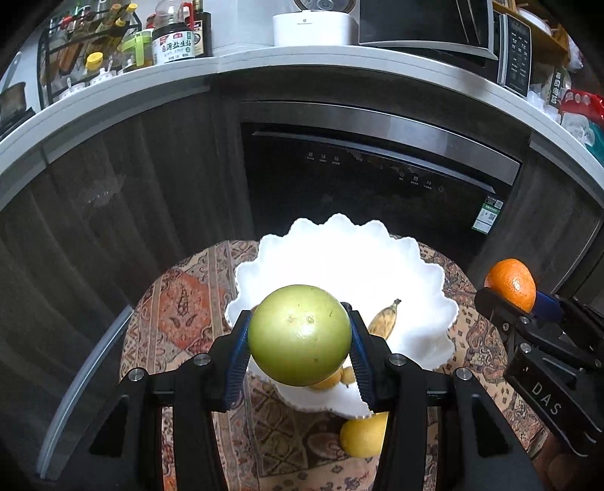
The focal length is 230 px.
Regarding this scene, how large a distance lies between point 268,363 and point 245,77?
51.3 cm

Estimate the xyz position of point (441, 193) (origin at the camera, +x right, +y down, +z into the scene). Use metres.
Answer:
(0.276, -0.122, 0.378)

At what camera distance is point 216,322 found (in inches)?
12.02

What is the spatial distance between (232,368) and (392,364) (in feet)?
0.181

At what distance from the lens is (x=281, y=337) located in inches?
3.28

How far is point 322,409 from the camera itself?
0.180m

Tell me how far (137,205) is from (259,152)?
0.953ft

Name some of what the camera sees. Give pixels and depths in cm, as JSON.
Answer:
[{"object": "big green fruit", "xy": [300, 334], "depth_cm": 8.3}, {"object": "white scalloped bowl", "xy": [340, 257], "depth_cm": 35.6}, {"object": "banana", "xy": [385, 317], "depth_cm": 27.4}, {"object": "dishwasher", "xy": [378, 181], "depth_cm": 42.8}]

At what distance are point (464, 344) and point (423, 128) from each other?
0.358m

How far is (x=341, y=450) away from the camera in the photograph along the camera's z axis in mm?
187

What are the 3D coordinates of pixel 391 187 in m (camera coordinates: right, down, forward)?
(0.184, -0.136, 0.424)

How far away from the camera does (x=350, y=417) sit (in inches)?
6.54

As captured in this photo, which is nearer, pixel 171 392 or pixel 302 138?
pixel 171 392

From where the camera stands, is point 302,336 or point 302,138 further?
point 302,138

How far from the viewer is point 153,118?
295 millimetres

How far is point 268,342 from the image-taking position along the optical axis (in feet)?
0.276

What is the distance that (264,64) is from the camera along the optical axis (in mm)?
315

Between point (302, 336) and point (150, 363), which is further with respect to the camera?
point (150, 363)
